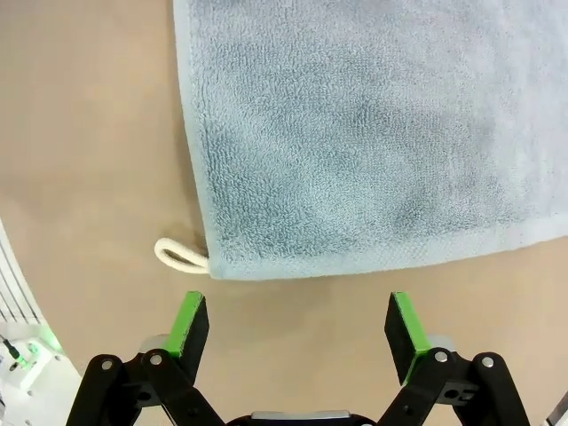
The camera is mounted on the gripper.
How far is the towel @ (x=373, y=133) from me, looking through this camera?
about 14.6 cm
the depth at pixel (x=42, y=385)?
about 30.9 cm
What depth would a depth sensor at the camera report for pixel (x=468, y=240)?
about 17.1 cm
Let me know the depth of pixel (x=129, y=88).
about 13.2 cm
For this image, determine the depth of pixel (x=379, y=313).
about 18.9 cm
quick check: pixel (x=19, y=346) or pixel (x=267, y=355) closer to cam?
pixel (x=267, y=355)
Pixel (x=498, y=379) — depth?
about 7.5 cm
